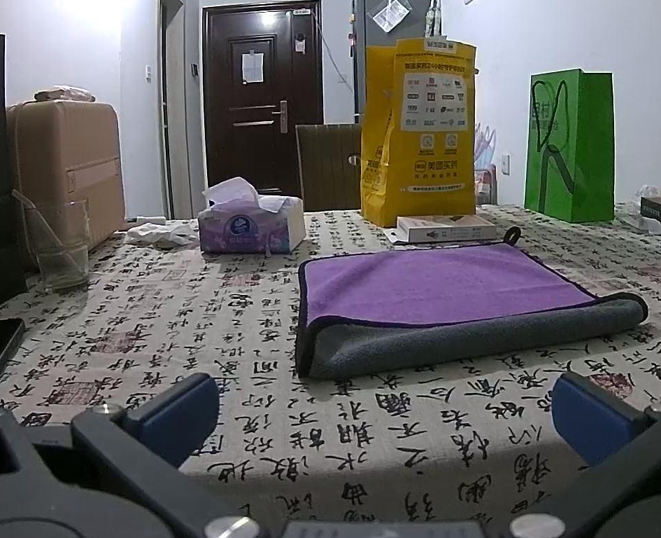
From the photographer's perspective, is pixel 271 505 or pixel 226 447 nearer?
pixel 271 505

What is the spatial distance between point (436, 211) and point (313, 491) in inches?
26.32

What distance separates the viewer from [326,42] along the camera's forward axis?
4780mm

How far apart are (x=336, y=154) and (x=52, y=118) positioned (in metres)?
1.045

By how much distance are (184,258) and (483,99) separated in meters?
2.232

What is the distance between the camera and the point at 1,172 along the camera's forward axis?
539mm

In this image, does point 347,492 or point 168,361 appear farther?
point 168,361

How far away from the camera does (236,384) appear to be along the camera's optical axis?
1.207 ft

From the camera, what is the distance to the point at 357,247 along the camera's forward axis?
0.739m

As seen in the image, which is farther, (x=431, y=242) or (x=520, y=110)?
(x=520, y=110)

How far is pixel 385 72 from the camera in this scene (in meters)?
0.827

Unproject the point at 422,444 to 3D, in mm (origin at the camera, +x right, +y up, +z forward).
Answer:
(51, -101, 284)

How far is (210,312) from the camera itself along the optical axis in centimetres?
51.2

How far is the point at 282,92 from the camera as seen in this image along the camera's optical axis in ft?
15.990

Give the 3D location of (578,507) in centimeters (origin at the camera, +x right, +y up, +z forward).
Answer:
(3.3, -3.3, 6.0)

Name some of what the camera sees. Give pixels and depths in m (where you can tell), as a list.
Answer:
- yellow bag (420, 129): 0.808 m
- glass (57, 244)
- purple towel (439, 283): 0.551 m
- green bag (572, 146): 0.825 m

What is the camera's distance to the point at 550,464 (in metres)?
0.269

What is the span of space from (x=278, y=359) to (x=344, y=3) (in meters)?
5.044
